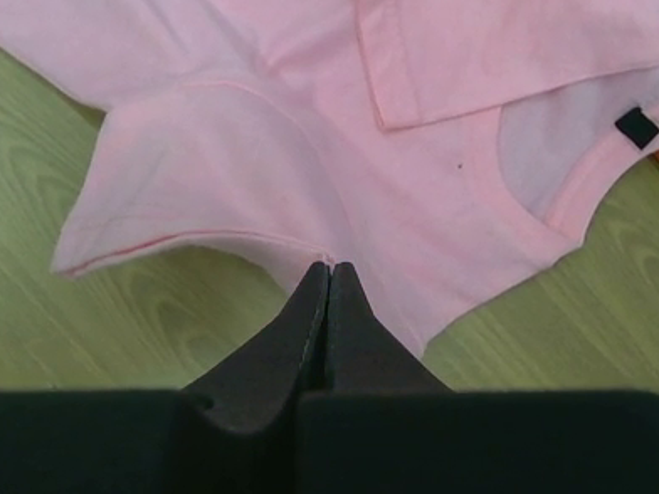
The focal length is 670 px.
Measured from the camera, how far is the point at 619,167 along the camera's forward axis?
0.358m

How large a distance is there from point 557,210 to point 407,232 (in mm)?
87

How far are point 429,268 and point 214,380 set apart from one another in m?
0.280

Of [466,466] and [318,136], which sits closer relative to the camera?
[466,466]

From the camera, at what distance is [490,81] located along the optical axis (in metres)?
0.354

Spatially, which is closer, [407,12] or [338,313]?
[338,313]

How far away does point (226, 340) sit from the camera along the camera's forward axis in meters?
0.351

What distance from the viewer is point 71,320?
341mm

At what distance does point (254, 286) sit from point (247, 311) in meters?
0.013

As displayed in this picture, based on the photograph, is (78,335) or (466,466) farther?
(78,335)

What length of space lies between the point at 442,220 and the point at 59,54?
21.6 centimetres

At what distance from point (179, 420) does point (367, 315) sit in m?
0.075

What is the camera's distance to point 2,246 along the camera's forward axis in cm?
33.5

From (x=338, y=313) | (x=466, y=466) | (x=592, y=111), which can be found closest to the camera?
(x=466, y=466)

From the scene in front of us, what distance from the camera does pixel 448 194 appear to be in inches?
14.11

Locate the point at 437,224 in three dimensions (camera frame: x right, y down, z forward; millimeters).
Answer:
(59, -13, 359)

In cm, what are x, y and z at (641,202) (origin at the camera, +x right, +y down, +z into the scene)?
(18.1, -2.6, 37.6)

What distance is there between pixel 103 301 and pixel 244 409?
287 millimetres

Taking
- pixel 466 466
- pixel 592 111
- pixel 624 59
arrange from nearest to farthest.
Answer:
pixel 466 466
pixel 624 59
pixel 592 111

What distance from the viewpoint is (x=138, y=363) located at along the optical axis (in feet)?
1.135

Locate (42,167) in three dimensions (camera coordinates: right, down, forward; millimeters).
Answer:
(-143, -40, 335)

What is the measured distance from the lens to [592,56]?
334mm

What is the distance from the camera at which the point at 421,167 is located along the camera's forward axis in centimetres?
35.6
